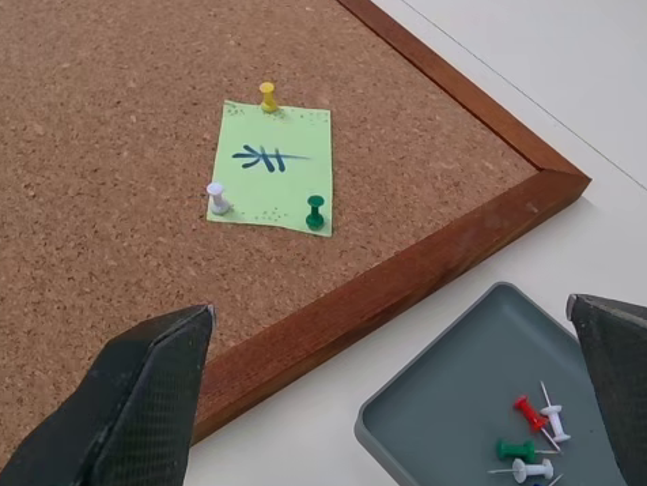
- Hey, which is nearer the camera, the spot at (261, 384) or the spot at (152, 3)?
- The spot at (261, 384).
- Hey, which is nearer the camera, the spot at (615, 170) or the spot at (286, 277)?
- The spot at (286, 277).
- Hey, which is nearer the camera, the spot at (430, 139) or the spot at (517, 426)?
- The spot at (517, 426).
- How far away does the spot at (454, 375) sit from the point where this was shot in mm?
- Around 200 mm.
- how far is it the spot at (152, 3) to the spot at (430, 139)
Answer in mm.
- Around 179 mm.
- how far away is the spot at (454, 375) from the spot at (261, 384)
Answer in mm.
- Around 74 mm.
